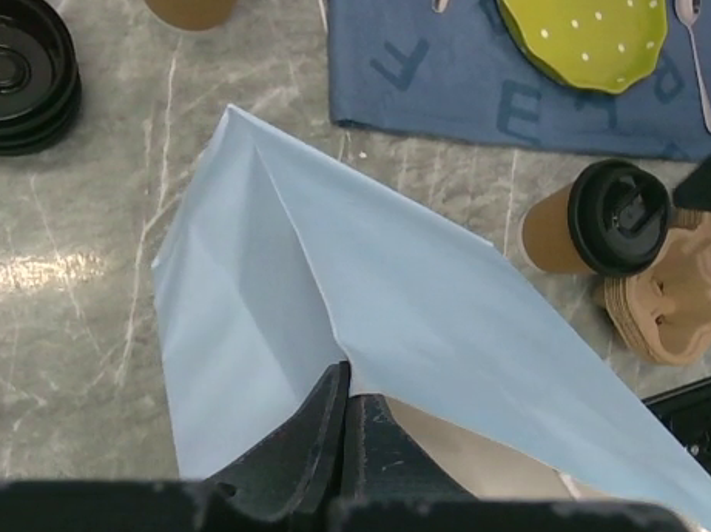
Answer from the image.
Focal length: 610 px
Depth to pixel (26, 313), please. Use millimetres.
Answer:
387 millimetres
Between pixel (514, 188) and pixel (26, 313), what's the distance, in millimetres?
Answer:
389 millimetres
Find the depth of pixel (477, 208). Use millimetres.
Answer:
515 millimetres
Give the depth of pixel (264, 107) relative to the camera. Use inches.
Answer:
18.2 inches
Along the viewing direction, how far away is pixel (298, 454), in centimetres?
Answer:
8.9 centimetres
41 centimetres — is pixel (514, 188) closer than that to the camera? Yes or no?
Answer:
no
